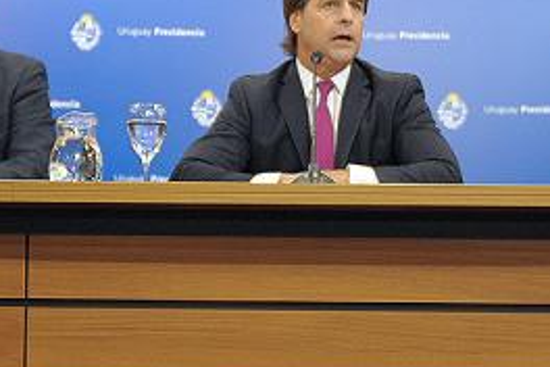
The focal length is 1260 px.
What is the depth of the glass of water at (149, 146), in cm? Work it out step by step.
Edges: (146, 102), (146, 180)
Real span across the view ≈ 18.0 cm
Span in pixels = 180 − 102 = 78 px
Distance from the camera = focal length × real span ÷ span in pixels = 1260 × 18.0 ÷ 78 = 290.8 cm
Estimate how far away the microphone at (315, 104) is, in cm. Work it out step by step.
Edges: (315, 52), (314, 183)
Real span across the view ≈ 30.1 cm
Span in pixels = √((315 − 314)² + (183 − 52)²) = 131 px
Distance from the camera = focal length × real span ÷ span in pixels = 1260 × 30.1 ÷ 131 = 289.5 cm
